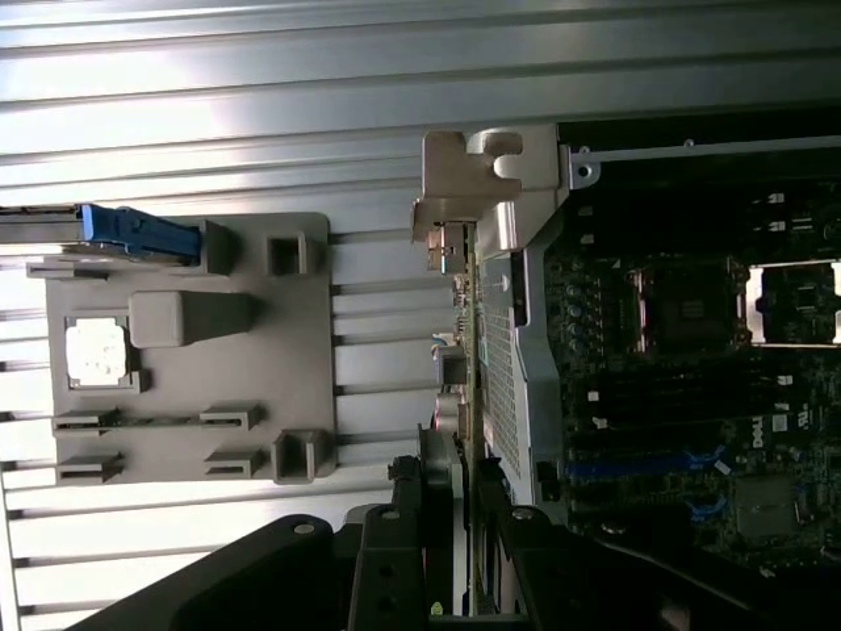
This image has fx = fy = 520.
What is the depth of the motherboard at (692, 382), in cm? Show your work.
True size ≈ 26.9 cm
Endpoints: (692, 188), (692, 535)
Size in pixels = 535 − 188 = 347 px
Distance from the camera = focal length × true size / size in pixels = 520 × 26.9 / 347 = 40.3 cm
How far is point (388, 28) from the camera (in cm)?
39.3
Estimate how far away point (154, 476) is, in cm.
40.4
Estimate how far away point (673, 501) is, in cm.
40.2
